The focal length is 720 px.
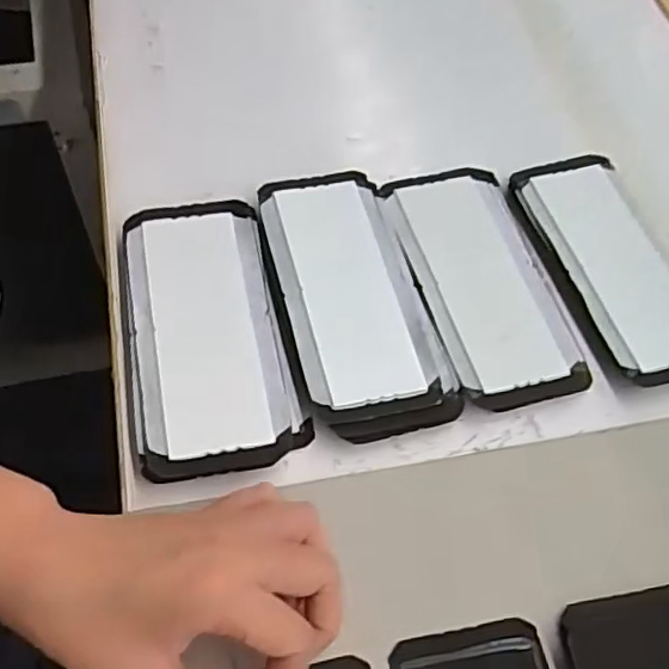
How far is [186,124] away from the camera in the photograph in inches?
24.32

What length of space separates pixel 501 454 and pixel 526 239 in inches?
5.68

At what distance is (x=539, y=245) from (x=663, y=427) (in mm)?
130

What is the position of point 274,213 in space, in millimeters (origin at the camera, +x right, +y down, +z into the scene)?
(-36, -73, 433)

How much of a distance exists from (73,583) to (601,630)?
232 mm

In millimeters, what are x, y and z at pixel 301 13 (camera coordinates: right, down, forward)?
(-27, -265, 593)

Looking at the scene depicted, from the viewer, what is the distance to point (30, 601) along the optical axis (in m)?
0.27

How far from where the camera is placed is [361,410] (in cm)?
37.0

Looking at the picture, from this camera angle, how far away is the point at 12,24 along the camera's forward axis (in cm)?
133.4

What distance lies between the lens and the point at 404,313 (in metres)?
0.39

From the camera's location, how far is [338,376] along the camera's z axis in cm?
37.3

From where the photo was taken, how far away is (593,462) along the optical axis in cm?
37.9

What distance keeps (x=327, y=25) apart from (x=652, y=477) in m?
0.44

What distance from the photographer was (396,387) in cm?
37.5

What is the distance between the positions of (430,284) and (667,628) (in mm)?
207

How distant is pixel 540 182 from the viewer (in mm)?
460

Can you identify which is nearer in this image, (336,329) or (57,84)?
(336,329)

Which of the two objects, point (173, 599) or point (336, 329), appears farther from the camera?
point (336, 329)

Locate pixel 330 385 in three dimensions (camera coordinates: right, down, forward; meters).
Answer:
(-0.002, 0.026, 0.371)

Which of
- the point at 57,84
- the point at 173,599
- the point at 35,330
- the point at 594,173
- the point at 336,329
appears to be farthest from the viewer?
the point at 35,330

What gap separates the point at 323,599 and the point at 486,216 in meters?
0.25

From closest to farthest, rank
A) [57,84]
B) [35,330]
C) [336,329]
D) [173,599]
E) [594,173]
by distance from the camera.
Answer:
[173,599], [336,329], [594,173], [57,84], [35,330]
